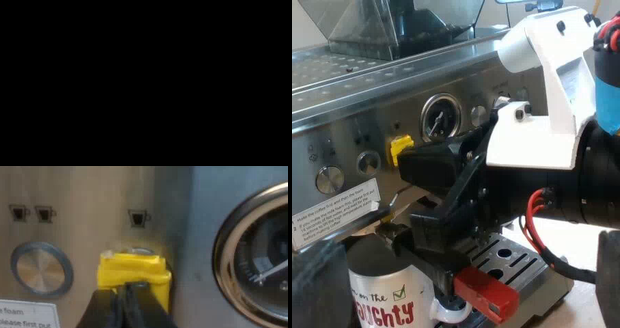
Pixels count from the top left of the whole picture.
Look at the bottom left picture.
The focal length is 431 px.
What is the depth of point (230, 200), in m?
0.111
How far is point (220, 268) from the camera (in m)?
0.121
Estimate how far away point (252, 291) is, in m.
0.123
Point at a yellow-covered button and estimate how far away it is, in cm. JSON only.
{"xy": [134, 268], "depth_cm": 12.2}
